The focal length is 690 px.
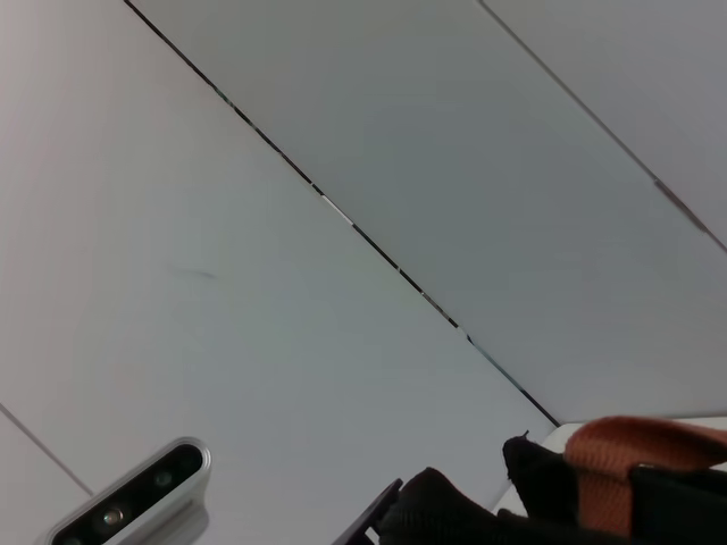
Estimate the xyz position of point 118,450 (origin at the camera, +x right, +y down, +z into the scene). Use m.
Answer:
(-0.265, 0.185, 0.729)

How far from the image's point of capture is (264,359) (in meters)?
0.79

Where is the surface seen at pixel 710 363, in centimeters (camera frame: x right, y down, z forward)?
(29.1, 7.7, 59.6)

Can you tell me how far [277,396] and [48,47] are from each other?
18.81 inches

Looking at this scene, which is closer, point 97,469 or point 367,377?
point 97,469

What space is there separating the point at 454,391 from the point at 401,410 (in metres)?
0.07

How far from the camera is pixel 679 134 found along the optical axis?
1.479 ft

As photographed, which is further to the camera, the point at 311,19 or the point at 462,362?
the point at 462,362

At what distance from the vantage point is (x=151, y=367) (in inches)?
29.66

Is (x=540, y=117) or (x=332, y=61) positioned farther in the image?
(x=332, y=61)

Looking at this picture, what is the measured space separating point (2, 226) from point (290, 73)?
34.9 cm

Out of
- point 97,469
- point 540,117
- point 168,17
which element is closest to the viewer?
point 540,117

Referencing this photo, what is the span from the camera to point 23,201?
75.4 cm

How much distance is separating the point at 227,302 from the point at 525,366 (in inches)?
13.93

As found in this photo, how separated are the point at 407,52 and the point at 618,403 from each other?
42.7cm

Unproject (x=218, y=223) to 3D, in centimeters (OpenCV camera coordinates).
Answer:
(-17.8, -6.0, 80.4)

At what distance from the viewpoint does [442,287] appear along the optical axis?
2.656 feet

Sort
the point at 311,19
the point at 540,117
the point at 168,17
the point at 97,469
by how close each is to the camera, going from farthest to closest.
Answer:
1. the point at 168,17
2. the point at 97,469
3. the point at 311,19
4. the point at 540,117

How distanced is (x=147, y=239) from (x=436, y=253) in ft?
1.07

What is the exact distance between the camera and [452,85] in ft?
1.87

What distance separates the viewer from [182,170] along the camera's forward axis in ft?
2.64

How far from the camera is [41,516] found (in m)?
0.70

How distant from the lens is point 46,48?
792 mm
